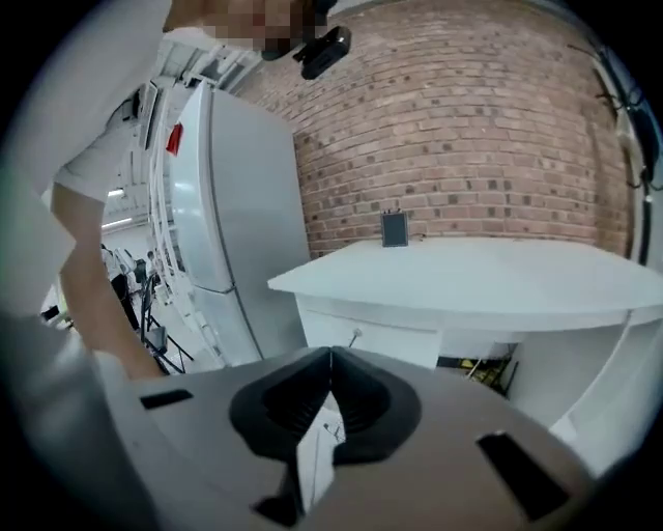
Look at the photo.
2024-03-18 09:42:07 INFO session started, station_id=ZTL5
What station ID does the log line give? The log line gives the station ID as ZTL5.
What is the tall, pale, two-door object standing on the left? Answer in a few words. A white refrigerator
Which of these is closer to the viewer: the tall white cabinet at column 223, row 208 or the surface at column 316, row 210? The tall white cabinet at column 223, row 208 is nearer.
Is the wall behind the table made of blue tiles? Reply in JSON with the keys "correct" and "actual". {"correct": false, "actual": "The wall is made of reddish-brown bricks."}
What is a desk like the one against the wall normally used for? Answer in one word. Working
